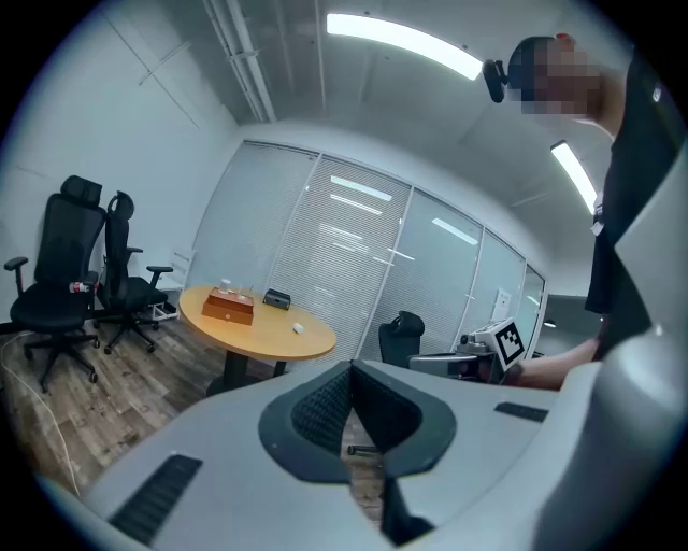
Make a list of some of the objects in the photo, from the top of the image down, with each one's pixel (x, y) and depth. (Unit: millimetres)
1. black box: [272, 297]; 1187 mm
2. brown wooden box: [229, 307]; 748 mm
3. black office chair: [399, 339]; 1028 mm

